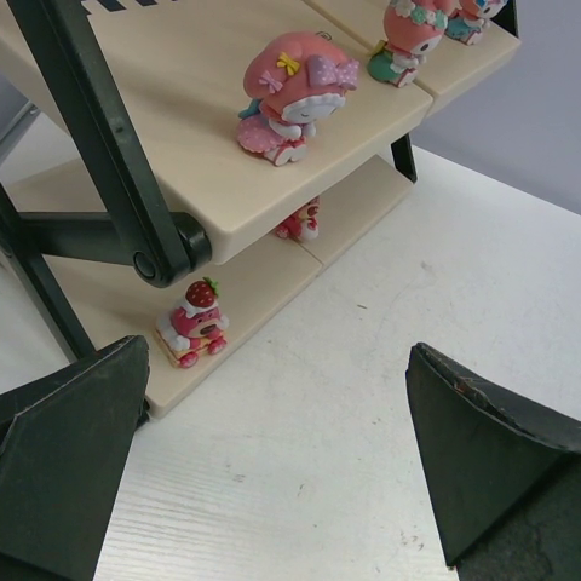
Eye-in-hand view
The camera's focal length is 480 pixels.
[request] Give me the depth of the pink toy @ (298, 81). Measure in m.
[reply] Approximately 0.178 metres.
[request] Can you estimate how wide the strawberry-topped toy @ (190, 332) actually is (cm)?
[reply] Close to 5.4 centimetres.
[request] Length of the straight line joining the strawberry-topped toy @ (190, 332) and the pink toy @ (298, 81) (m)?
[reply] About 0.221 metres apart.
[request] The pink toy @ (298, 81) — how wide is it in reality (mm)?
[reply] The pink toy @ (298, 81): about 33 millimetres.
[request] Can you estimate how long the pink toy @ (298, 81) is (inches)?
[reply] Maybe 2.2 inches.
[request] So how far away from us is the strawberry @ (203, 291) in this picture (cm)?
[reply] It's 35.8 centimetres away.
